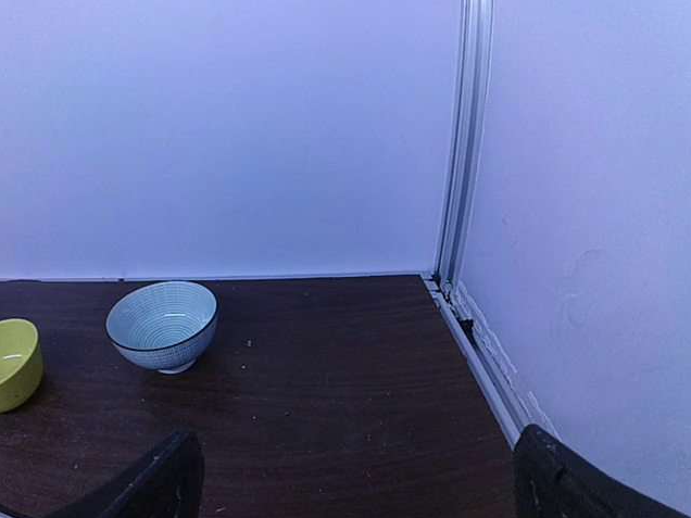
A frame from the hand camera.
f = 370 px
Query: Is the spot at x=475, y=173 or the spot at x=455, y=395 the nearer one? Tell me briefly.
Result: It looks like the spot at x=455, y=395 is nearer.
Query: Tell me if the spot at x=493, y=359 is beyond 0.17 metres from the camera. (yes/no)
Result: yes
Query: Estimate the distance between the camera and the spot at x=286, y=80. (in meters) Roughly is fine. Tell me briefly.
Result: 0.40 metres or so.
Query: I wonder if the spot at x=595, y=406 is further away from the camera than the spot at x=484, y=371. (yes/no)
Result: no
